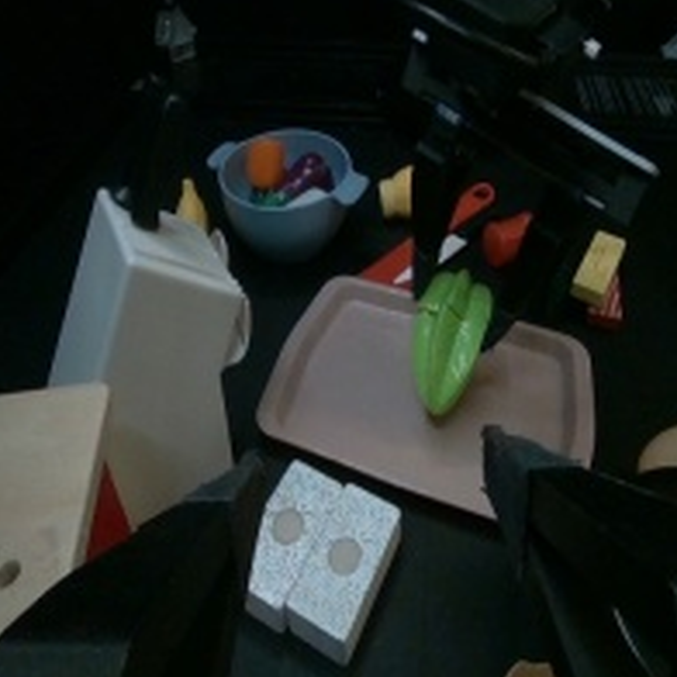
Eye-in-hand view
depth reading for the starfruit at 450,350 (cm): 41.2
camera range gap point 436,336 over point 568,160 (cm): 16.1
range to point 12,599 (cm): 20.5
